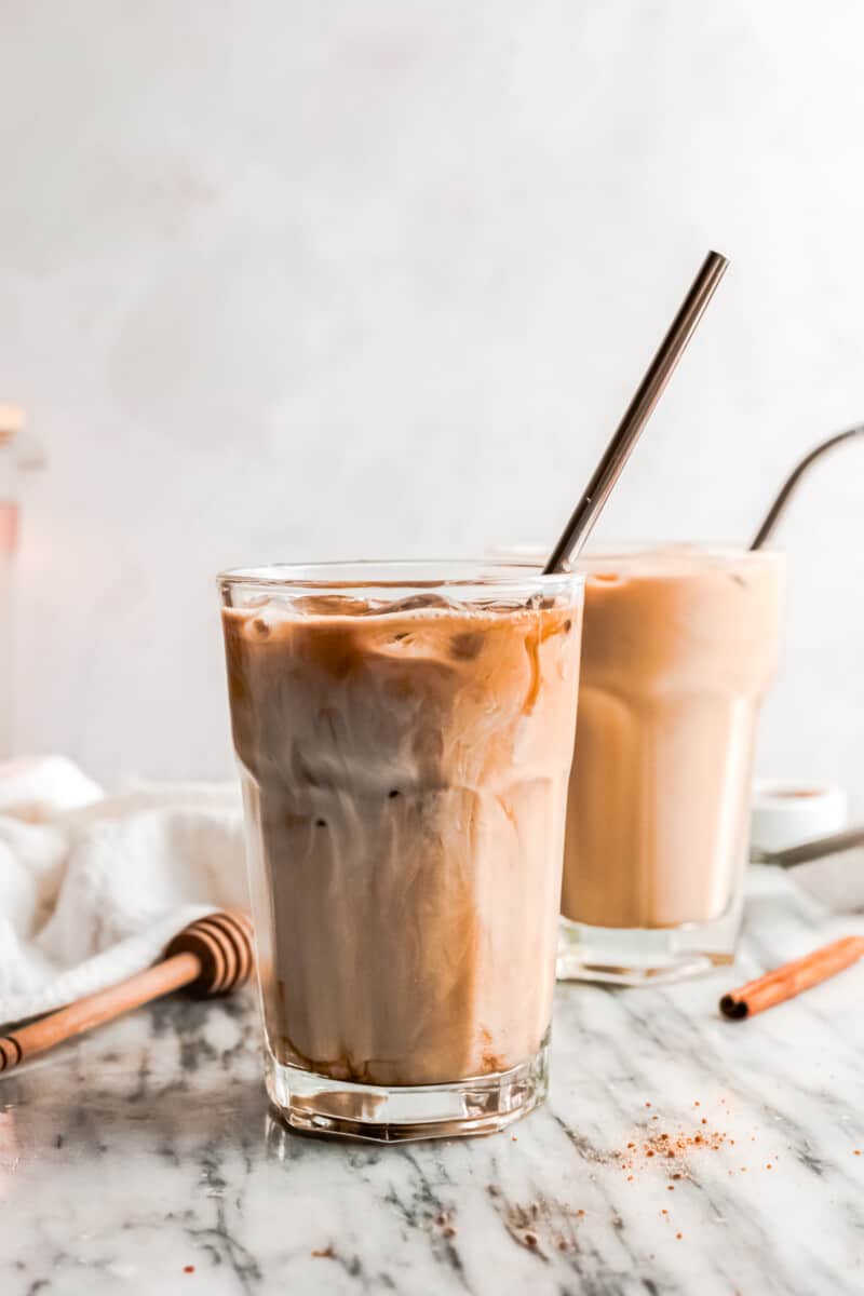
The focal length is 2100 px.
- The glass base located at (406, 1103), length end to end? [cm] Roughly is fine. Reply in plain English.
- Measured along its longest side, the glass base located at (406, 1103) is about 6 cm.
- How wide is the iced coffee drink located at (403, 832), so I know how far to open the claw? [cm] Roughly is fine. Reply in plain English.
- The width of the iced coffee drink located at (403, 832) is 7 cm.
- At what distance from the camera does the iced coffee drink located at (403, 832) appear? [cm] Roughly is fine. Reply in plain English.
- The iced coffee drink located at (403, 832) is at a depth of 49 cm.
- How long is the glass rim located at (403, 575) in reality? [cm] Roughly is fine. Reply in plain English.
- Judging from the image, the glass rim located at (403, 575) is about 9 cm long.
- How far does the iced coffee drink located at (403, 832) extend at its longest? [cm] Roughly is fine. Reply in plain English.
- Along its longest axis, the iced coffee drink located at (403, 832) measures 13 cm.
